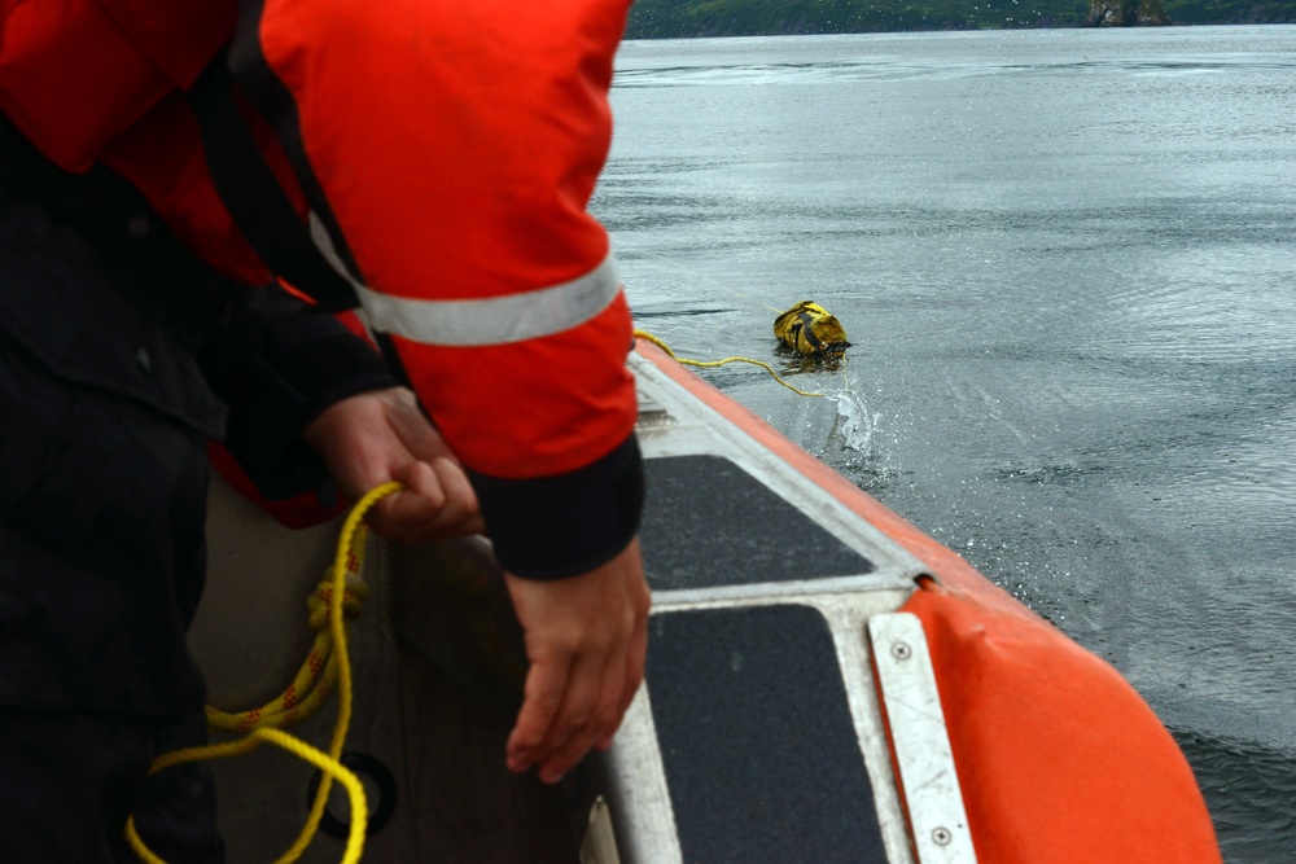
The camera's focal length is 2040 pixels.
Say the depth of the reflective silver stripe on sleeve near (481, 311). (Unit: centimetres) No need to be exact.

144cm

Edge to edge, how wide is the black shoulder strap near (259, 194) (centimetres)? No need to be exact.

4cm

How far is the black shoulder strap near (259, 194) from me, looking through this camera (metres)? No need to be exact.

1.57m

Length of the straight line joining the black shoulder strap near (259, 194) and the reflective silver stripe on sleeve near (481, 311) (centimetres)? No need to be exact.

24cm

